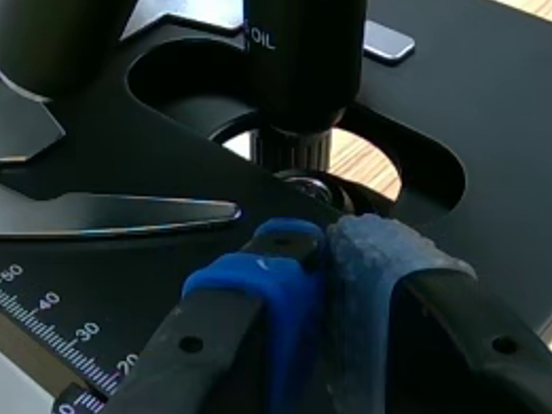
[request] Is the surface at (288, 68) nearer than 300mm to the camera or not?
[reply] yes
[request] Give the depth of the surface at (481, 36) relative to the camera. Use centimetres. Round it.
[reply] 19cm
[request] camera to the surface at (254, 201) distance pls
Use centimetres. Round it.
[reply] 15cm
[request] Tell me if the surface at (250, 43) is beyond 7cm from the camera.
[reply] yes
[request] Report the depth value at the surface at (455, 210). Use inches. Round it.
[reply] 6in
